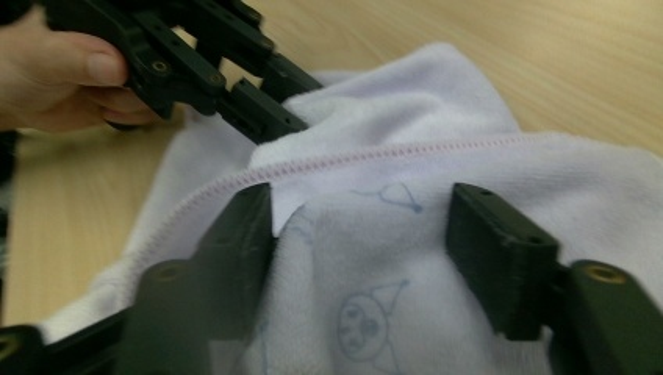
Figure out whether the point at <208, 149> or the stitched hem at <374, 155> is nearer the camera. stitched hem at <374, 155>
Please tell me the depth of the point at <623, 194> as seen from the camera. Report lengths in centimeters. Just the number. 10.0
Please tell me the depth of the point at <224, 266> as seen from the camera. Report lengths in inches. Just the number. 2.6
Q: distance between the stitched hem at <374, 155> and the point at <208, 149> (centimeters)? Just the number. 13.1
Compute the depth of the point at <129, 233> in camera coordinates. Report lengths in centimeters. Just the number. 19.5
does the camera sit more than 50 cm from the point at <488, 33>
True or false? False.
